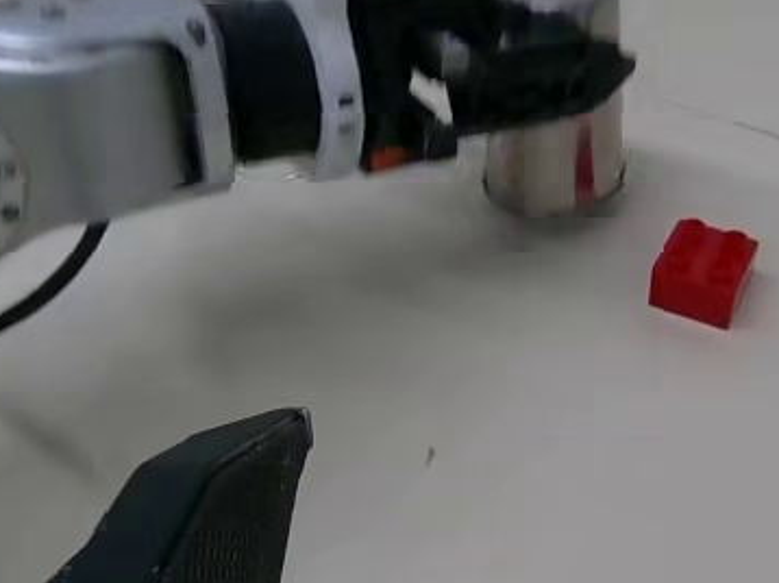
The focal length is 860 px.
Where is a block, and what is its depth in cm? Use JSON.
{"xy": [703, 268], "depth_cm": 30.4}
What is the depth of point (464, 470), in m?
0.266
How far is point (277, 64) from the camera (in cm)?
24.1
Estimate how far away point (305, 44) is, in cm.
24.4
